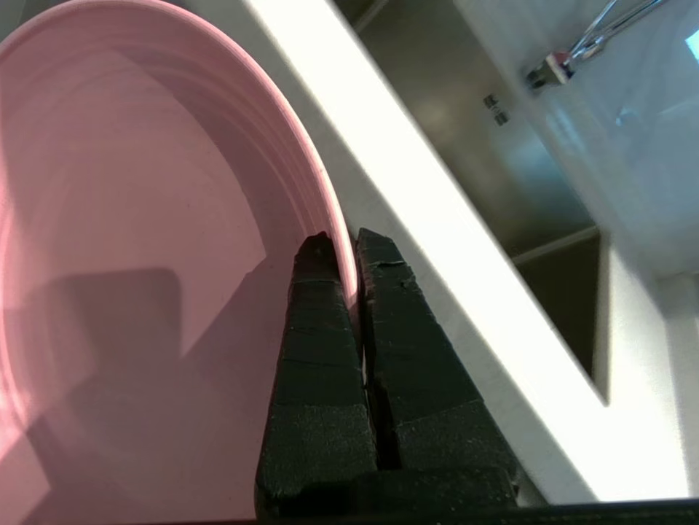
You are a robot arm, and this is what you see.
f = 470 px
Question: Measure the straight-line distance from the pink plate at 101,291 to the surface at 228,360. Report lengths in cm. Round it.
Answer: approximately 7 cm

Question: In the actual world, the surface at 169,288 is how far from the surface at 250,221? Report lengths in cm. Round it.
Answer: approximately 5 cm

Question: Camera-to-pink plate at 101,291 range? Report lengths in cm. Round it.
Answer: approximately 20 cm

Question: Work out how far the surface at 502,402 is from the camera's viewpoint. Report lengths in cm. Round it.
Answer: approximately 36 cm

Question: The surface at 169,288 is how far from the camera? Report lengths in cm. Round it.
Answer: approximately 18 cm

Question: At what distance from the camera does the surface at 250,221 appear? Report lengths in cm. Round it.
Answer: approximately 16 cm

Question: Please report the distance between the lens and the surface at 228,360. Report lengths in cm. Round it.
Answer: approximately 18 cm

